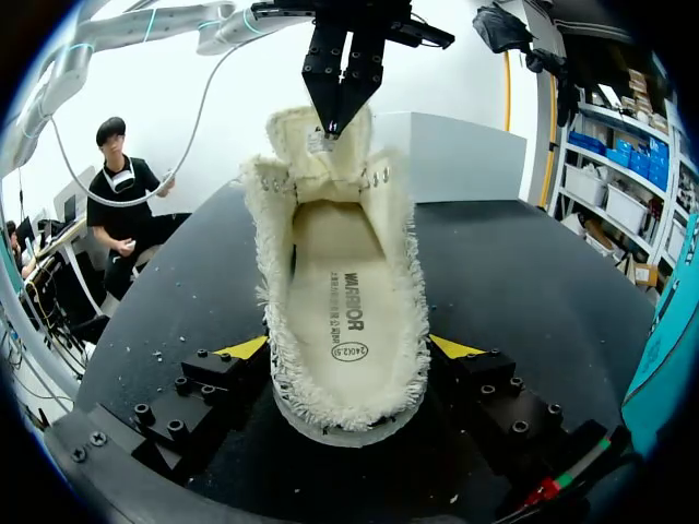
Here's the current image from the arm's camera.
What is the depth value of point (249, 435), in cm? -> 8.0
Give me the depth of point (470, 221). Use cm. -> 29.0
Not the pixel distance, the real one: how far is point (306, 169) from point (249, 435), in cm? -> 18.3
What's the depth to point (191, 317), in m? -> 0.146
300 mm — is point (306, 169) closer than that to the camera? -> yep
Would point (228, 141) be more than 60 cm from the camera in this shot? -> yep
